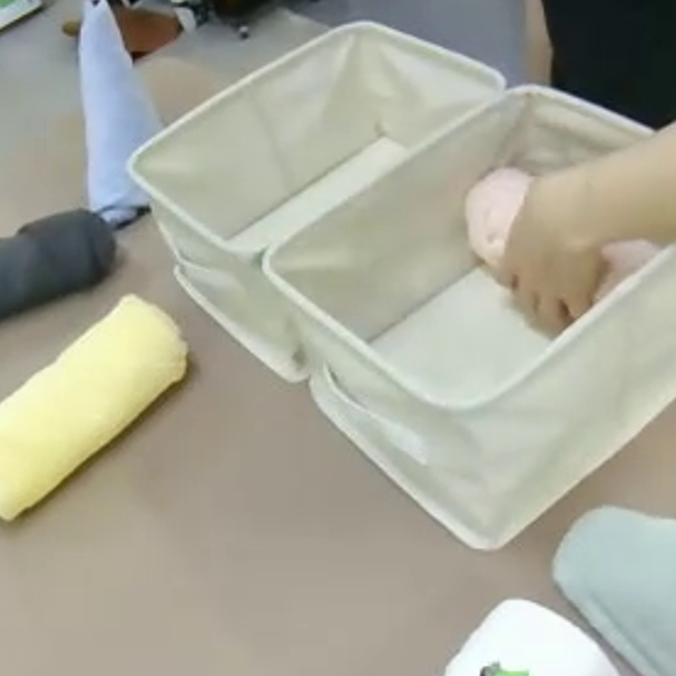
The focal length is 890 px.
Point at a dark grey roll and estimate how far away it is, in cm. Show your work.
Location: (55, 258)
Edges: (8, 239), (34, 307)
Apparent size = √((34 - 8)² + (307 - 239)²) = 73 px
Physical size ≈ 7.6 cm
Distance = focal length × physical size / apparent size = 890 × 7.6 / 73 = 92.7 cm
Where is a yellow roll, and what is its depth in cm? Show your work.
Location: (28, 444)
Edges: (38, 375), (96, 451)
Apparent size = √((96 - 38)² + (451 - 375)²) = 96 px
Physical size ≈ 7.9 cm
Distance = focal length × physical size / apparent size = 890 × 7.9 / 96 = 73.2 cm
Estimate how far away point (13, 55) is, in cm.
363.4
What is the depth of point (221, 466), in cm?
69.8
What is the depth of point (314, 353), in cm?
63.8
